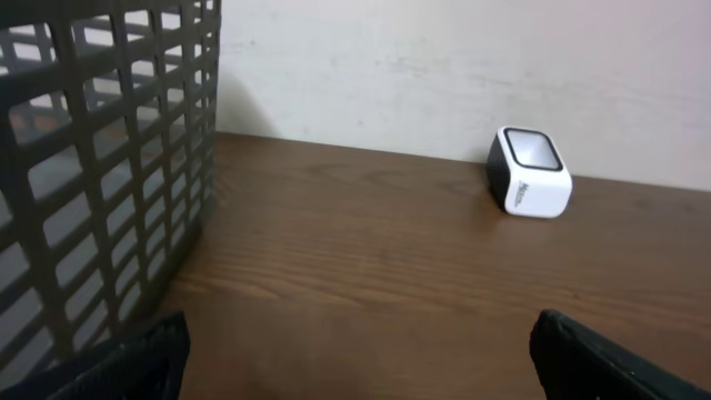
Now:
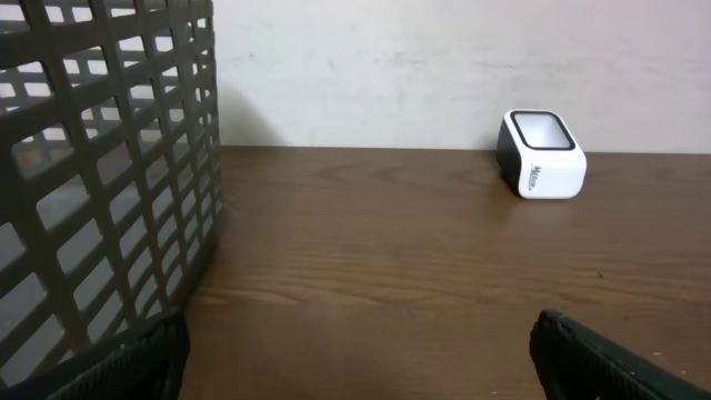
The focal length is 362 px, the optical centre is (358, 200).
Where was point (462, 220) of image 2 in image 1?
[448, 229]
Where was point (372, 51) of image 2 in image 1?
[375, 53]
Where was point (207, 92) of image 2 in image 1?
[207, 76]
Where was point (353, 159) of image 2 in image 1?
[345, 158]
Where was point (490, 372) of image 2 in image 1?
[465, 381]
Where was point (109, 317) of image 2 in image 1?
[88, 295]
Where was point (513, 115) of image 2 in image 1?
[506, 131]
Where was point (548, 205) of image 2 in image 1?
[531, 222]
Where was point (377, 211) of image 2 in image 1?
[365, 213]
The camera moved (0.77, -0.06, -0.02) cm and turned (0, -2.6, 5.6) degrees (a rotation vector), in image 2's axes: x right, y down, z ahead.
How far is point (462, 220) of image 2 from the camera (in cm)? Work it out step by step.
Same point in image 1: (448, 229)
Lens distortion: small
Corrected for the turn = (448, 229) rotated by (0, 2.6, -5.6) degrees = (468, 220)
Shift in x = 468 - 462 = 6 px, too small to triangulate
Depth by eye ≈ 44.1 cm
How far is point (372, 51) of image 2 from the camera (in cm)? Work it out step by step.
Same point in image 1: (375, 53)
Lens distortion: small
Corrected for the turn = (375, 53) rotated by (0, 2.6, -5.6) degrees = (377, 51)
Shift in x = 377 - 372 = 5 px, too small to triangulate
Depth by eye ≈ 54.6 cm
